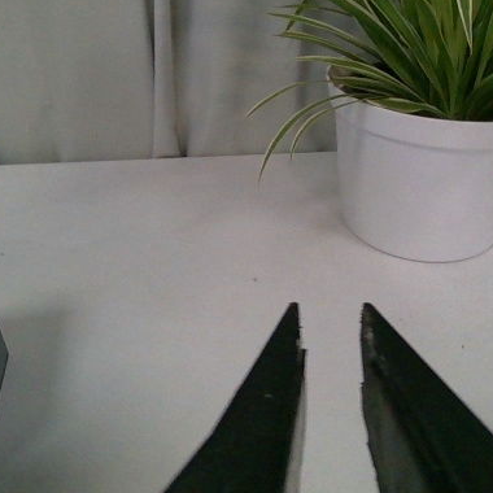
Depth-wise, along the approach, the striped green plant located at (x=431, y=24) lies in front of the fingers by 29 centimeters.
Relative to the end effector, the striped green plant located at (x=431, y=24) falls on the right.
